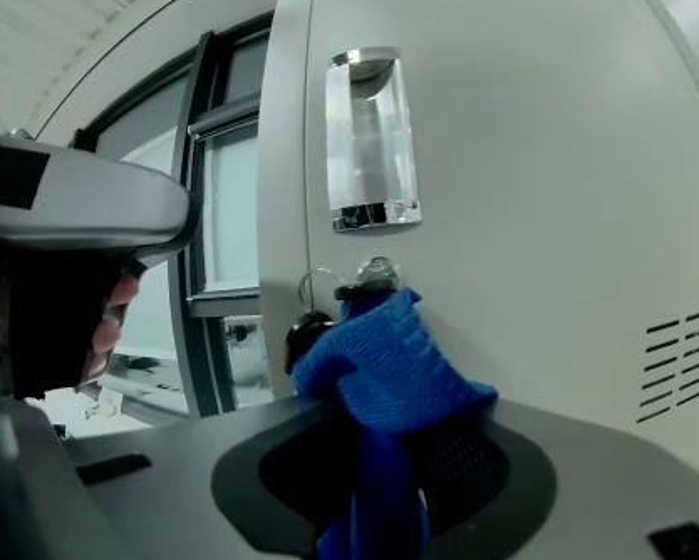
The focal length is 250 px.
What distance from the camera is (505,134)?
3.81 inches

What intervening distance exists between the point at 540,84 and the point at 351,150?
0.359 feet

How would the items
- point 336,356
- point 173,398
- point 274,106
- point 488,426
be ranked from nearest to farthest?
point 488,426 → point 336,356 → point 274,106 → point 173,398

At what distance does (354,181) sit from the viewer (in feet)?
0.382

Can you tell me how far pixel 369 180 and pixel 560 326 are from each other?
0.115 metres

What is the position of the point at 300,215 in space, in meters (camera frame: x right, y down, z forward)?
(-0.025, -0.032, 0.125)

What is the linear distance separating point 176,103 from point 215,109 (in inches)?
27.73

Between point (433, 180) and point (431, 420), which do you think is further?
point (433, 180)

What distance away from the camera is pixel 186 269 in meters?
1.058

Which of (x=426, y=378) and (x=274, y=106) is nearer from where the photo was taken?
(x=426, y=378)

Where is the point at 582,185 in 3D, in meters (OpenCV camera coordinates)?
(0.111, -0.045, 0.087)

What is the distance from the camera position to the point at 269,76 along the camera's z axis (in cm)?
13.2

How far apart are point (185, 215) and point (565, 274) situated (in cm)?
16.0

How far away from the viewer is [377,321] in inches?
3.26

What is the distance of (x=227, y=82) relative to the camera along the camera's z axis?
1.280 m

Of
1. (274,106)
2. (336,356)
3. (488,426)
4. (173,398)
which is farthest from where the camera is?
(173,398)

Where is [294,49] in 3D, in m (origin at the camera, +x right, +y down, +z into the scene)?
(-0.040, -0.146, 0.127)

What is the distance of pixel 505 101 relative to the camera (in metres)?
0.095

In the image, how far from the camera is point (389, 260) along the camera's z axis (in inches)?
4.47

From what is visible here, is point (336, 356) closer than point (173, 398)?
Yes

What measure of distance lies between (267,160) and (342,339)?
0.345 ft

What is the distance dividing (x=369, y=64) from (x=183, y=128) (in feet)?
4.776

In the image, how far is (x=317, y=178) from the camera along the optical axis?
12.2 centimetres
